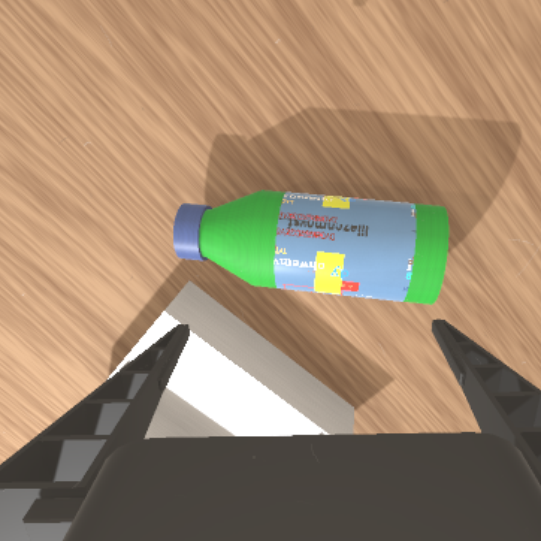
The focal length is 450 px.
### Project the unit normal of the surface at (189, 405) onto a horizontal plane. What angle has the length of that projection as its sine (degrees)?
about 0 deg

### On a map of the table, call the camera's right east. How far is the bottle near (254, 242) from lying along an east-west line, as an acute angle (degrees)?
about 1 deg

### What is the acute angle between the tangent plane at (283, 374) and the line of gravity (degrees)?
about 0 deg

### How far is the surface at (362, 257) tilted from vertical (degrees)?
about 78 deg

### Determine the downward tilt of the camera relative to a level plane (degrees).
about 63 deg

